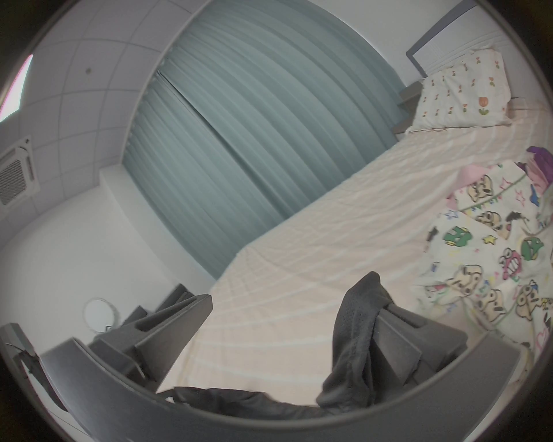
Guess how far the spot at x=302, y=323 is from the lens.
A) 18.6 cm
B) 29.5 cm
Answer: B
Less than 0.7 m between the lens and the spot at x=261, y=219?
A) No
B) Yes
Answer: A
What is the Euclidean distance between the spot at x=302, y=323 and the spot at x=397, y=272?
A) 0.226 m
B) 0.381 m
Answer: A
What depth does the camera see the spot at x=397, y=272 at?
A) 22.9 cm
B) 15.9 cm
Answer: A
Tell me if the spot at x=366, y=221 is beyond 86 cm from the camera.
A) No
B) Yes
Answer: A
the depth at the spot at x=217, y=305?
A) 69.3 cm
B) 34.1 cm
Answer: A
